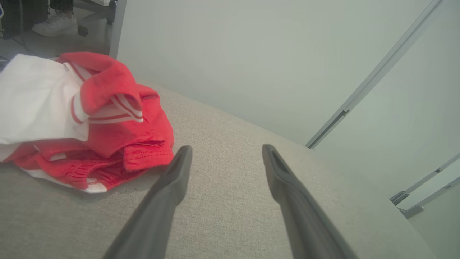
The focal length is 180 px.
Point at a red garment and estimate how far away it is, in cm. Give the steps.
Position in the image: (127, 146)
Opposite edges: (74, 187), (132, 76)
Span in pixels = √((132 - 74)² + (187 - 76)²) = 125 px
True span ≈ 11.0 cm
Depth = focal length × true span / span in pixels = 180 × 11.0 / 125 = 15.8 cm
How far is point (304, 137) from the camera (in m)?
0.911
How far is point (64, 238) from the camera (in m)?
0.141
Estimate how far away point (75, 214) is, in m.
0.155
